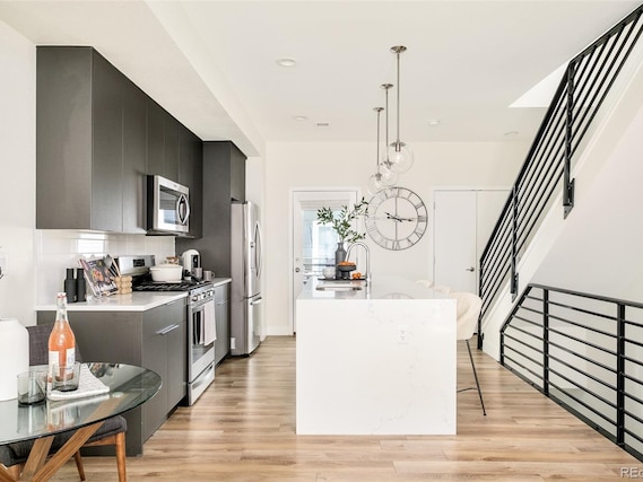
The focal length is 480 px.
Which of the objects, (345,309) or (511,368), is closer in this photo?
(345,309)

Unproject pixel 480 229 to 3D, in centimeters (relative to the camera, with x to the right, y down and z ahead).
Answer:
(222, -16, 667)

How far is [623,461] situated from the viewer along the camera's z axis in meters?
2.68

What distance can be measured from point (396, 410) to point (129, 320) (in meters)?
1.74

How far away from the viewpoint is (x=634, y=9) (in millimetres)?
2955

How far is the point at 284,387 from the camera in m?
4.20

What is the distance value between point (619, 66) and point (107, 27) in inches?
123

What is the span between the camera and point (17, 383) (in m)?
1.60

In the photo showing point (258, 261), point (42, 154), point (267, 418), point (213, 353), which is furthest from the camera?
point (258, 261)

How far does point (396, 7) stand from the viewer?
294 centimetres

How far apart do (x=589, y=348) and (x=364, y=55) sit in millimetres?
4000

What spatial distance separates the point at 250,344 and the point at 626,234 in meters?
3.84

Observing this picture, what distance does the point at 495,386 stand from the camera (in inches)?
162

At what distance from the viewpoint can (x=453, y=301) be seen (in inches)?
121

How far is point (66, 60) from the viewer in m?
2.81

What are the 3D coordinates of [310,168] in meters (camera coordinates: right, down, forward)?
(-0.16, -1.00, 6.70)

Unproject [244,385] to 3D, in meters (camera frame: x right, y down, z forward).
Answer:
(-0.68, 1.28, 4.29)

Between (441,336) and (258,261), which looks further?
(258,261)

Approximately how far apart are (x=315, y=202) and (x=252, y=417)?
3.73 meters

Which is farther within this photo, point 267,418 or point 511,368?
point 511,368

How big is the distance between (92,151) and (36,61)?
0.60m

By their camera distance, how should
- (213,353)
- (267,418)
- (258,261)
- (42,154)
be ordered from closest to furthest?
(42,154), (267,418), (213,353), (258,261)

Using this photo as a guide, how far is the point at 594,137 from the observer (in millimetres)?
3217
